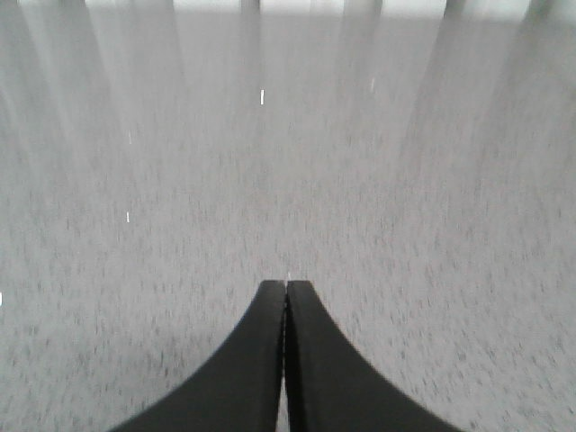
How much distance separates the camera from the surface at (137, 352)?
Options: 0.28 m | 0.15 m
0.28 m
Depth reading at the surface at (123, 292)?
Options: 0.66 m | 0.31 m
0.31 m
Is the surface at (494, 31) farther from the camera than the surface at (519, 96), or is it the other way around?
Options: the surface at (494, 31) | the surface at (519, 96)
the surface at (494, 31)
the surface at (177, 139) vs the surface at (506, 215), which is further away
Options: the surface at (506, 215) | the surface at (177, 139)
the surface at (177, 139)
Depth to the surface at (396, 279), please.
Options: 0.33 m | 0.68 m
0.33 m
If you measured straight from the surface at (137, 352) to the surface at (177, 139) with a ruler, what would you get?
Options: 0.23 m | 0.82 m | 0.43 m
0.23 m
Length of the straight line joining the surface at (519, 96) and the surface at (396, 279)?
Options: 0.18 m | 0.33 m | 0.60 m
0.33 m
